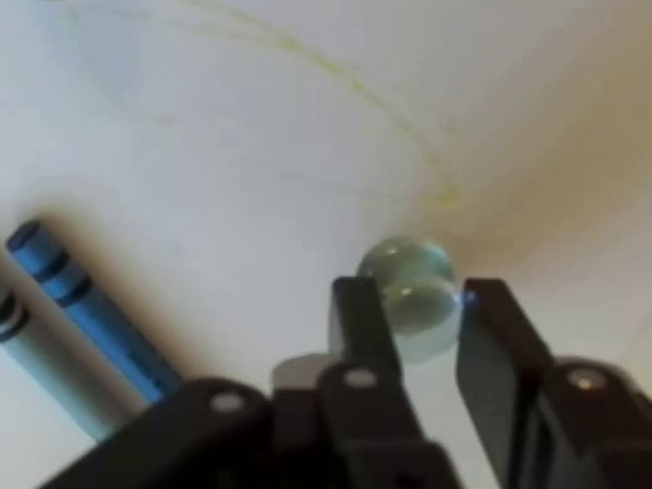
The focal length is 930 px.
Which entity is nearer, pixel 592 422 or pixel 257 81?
pixel 592 422

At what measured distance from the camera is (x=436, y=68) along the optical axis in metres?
0.162

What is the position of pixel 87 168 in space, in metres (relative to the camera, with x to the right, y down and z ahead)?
(-0.043, -0.014, 0.163)

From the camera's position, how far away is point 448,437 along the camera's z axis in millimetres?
201

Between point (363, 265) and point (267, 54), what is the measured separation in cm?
4.5

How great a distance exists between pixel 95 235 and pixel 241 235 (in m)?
0.027

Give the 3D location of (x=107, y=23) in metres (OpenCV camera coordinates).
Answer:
(-0.036, -0.037, 0.151)

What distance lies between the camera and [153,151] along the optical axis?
163 mm

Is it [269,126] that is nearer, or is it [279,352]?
[269,126]

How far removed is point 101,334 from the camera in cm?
17.1

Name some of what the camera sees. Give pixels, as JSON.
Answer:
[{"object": "round clear glass bead", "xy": [407, 260]}]

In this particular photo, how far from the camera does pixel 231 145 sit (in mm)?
164

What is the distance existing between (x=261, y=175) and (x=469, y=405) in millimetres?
55

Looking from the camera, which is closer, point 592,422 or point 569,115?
point 592,422

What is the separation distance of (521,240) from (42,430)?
0.343 ft

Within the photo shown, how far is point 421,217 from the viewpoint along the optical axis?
17.5 centimetres

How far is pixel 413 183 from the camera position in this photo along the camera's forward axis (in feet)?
0.562

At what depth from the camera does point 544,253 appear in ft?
0.595
